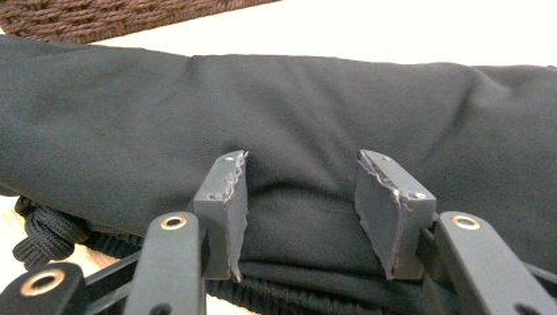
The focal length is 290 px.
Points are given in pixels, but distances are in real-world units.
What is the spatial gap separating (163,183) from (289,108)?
6.5 centimetres

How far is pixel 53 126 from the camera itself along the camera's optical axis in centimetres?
13.2

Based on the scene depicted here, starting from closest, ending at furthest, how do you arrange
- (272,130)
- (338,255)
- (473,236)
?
(473,236) → (338,255) → (272,130)

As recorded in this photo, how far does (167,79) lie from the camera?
0.166 m

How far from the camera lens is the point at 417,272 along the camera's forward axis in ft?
0.243

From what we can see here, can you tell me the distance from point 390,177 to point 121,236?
0.113 metres

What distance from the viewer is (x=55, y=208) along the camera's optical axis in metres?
0.117

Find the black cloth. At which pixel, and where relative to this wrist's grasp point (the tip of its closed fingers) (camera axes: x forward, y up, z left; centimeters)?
(296, 99), offset (2.8, 3.5, 0.0)

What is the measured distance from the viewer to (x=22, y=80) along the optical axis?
0.153 m

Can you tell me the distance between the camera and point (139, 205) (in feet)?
0.359

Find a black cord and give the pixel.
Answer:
(46, 230)

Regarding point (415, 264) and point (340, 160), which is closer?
point (415, 264)

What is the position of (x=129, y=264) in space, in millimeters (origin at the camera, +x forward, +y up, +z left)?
(66, -25, 34)

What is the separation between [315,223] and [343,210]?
1.3 cm

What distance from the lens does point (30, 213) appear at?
0.129 metres

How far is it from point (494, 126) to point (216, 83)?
13.4 cm

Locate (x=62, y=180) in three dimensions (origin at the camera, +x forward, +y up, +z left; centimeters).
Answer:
(11.5, -0.9, 8.8)

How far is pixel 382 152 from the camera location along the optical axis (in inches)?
4.74

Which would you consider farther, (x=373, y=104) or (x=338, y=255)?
(x=373, y=104)
